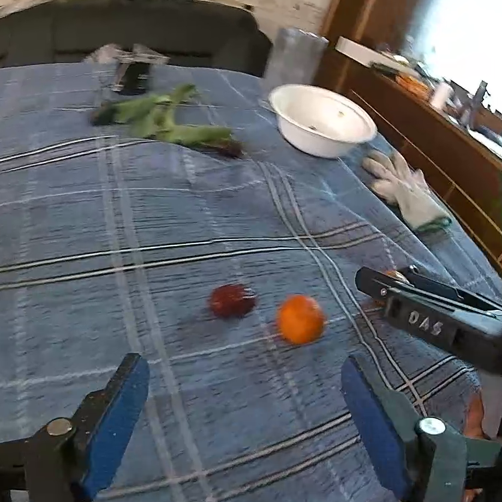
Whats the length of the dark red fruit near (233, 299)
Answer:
1.2 inches
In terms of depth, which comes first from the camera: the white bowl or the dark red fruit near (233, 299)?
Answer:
the dark red fruit
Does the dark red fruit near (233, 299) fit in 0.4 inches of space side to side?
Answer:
no
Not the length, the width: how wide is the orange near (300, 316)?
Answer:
1.2 inches
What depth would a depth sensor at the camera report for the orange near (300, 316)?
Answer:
8.1 inches
